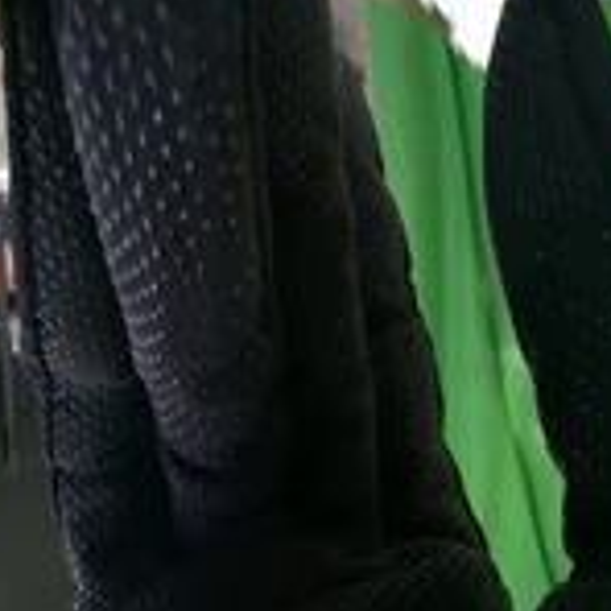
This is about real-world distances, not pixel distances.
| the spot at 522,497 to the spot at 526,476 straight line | 0.04 meters |
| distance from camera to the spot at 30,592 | 0.71 meters |
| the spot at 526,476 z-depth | 1.33 meters |
